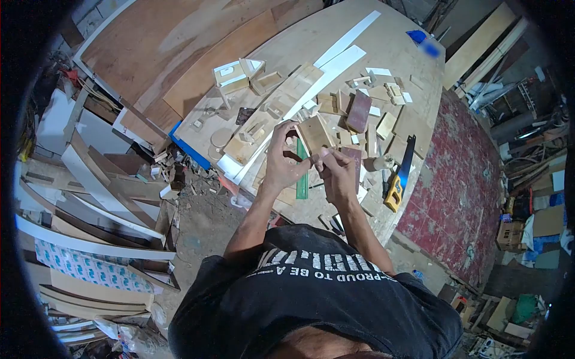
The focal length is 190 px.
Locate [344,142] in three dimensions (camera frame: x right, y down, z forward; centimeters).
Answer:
(21.0, -19.4, 78.5)

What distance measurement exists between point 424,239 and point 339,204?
167.9 centimetres

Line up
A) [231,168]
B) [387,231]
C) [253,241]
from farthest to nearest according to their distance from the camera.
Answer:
[387,231]
[231,168]
[253,241]

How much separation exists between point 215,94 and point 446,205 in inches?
90.37

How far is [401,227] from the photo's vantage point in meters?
1.432

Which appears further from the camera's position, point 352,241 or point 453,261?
point 453,261

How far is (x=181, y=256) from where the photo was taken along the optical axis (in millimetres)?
1307

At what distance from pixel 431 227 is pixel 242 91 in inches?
78.67

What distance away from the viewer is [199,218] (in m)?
1.397

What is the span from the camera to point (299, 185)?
2.477 ft

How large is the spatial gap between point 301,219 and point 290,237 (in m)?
0.329

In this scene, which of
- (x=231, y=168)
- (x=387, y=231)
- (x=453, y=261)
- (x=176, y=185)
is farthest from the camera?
(x=453, y=261)

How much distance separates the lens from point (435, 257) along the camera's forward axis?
1477mm

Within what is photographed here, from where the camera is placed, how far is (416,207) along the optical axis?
1.486m

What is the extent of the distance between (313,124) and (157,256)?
5.695ft

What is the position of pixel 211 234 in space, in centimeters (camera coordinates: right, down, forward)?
(-71.9, 40.9, 138.3)

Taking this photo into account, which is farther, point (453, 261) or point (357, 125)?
point (453, 261)

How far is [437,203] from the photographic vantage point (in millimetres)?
1528

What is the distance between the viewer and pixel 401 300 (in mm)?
194

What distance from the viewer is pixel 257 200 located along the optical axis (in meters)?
0.400

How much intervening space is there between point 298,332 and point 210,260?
0.240 m

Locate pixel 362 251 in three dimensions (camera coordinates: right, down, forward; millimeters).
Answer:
(148, 149, 383)
